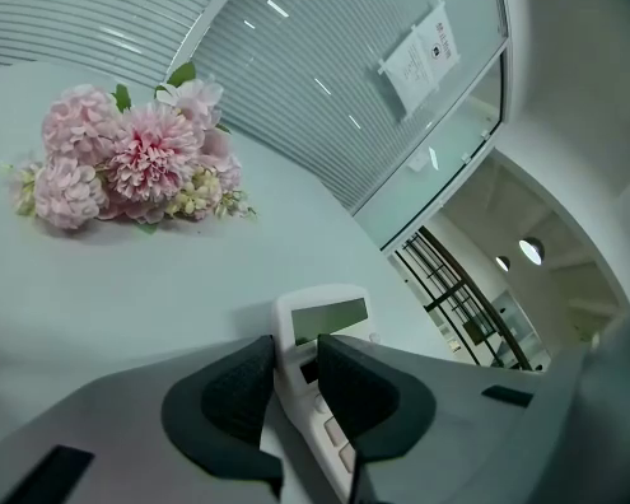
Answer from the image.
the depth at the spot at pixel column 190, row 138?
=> 3.8 inches.
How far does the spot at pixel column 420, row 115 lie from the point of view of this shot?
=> Close to 33.3 inches.
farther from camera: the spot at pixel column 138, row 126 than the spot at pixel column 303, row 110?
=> No
